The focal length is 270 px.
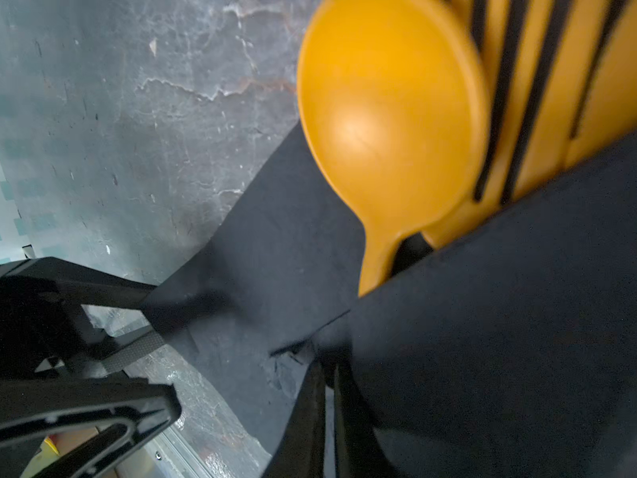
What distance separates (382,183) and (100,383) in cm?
10.9

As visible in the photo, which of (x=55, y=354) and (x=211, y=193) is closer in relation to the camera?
(x=211, y=193)

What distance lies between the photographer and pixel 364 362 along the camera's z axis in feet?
0.258

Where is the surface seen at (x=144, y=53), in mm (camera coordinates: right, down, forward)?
(-72, -72, 112)

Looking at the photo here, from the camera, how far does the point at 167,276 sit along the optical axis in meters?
0.164

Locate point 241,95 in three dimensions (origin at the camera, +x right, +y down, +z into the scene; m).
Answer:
(-0.025, -0.044, 0.087)

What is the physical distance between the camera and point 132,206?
0.540 ft

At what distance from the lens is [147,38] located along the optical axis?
0.107m

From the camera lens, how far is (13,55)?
0.214 metres

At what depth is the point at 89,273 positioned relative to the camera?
139mm

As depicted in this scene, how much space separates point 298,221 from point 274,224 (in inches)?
0.46

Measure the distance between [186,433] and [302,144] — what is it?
0.864 ft

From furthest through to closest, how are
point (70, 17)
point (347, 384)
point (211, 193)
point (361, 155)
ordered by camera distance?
point (70, 17), point (211, 193), point (347, 384), point (361, 155)

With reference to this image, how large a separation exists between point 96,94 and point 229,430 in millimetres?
202

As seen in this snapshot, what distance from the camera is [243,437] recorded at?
0.169 metres

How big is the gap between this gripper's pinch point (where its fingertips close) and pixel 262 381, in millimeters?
44

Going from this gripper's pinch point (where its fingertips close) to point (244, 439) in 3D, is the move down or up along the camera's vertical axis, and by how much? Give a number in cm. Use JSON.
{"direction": "down", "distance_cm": 6.7}

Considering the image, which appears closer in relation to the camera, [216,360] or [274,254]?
[274,254]

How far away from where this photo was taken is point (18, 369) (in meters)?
0.129

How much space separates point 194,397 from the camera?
19.9cm

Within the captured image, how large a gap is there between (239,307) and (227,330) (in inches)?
0.73

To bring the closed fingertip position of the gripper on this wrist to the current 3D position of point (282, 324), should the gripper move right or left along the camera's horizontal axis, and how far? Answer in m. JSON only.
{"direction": "left", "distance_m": 0.017}

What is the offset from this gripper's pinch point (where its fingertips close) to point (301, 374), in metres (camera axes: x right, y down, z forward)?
(-0.009, 0.002, 0.010)

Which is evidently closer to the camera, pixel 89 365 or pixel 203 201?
pixel 203 201

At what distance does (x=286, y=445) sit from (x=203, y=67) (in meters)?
0.110

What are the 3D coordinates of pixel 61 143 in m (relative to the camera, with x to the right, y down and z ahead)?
(-0.191, -0.067, 0.206)

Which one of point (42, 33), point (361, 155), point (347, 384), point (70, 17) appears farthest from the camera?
point (42, 33)
